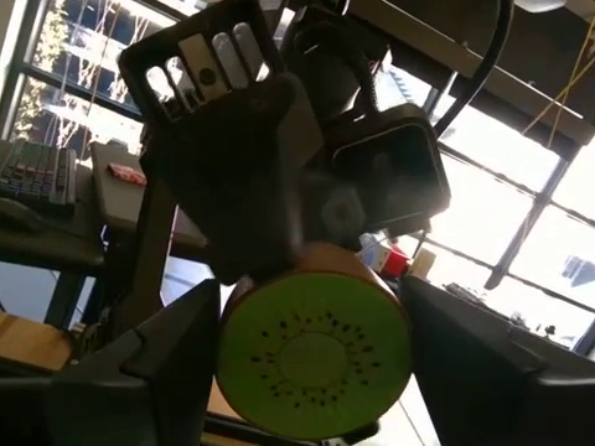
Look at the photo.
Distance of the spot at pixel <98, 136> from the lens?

3255 millimetres

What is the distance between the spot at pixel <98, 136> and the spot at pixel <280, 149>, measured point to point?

3614 millimetres

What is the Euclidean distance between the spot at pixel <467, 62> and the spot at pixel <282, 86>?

3809 millimetres

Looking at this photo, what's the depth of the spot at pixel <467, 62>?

3419 millimetres

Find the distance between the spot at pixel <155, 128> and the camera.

140 millimetres

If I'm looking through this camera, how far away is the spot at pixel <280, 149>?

122 millimetres

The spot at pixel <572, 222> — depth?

4208 millimetres

